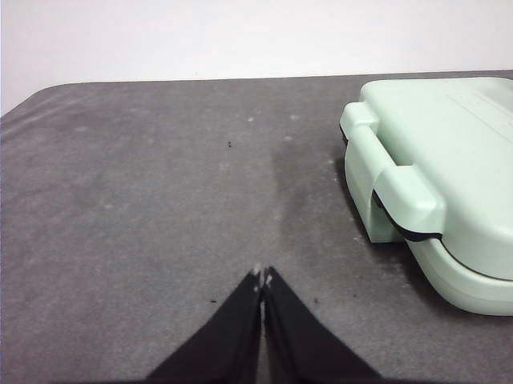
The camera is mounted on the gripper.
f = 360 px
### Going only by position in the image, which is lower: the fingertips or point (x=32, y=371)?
Point (x=32, y=371).

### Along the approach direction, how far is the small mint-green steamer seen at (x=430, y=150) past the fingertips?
About 145 millimetres.

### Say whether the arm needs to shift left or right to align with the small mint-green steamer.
Right.

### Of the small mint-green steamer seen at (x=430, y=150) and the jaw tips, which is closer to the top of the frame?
The small mint-green steamer seen at (x=430, y=150).

